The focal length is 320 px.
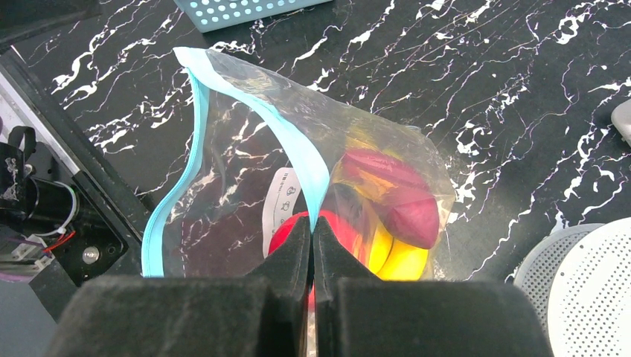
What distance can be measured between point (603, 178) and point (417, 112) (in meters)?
0.21

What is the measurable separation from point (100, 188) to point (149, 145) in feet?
0.27

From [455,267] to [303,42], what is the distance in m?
0.33

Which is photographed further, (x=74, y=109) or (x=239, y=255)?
(x=74, y=109)

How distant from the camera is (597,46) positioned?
387mm

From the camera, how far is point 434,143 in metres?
0.38

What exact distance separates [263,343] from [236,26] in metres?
0.47

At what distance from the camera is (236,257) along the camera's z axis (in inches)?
14.35

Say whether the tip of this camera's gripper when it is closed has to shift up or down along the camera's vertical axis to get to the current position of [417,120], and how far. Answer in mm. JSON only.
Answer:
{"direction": "up", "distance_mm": 92}

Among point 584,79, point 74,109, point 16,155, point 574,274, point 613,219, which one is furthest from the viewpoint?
point 74,109

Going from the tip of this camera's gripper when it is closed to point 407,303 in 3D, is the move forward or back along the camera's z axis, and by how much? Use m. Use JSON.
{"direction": "back", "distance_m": 0.116}

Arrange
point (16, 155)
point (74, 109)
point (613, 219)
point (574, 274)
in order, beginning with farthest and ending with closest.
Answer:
point (74, 109), point (613, 219), point (16, 155), point (574, 274)

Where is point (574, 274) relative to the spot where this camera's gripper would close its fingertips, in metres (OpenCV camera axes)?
(0.221, 0.059, 0.120)

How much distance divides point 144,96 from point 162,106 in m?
0.03

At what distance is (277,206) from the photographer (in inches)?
14.61

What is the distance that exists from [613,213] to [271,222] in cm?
36.9

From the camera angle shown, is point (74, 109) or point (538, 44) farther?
point (74, 109)

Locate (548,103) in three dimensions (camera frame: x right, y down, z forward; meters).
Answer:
(0.274, -0.092, 0.375)

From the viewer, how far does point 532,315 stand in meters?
0.03

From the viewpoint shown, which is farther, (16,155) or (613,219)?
(613,219)

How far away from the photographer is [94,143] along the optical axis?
41.6 cm

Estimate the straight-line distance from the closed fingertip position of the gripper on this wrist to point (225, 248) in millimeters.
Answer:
248

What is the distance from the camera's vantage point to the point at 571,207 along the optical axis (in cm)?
34.6

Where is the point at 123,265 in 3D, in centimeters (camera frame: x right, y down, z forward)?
(-22.6, 9.8, 37.4)

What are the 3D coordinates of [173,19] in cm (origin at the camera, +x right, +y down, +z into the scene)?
(-20.2, -22.9, 45.1)

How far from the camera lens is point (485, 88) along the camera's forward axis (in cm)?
38.7

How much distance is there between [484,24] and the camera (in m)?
0.41
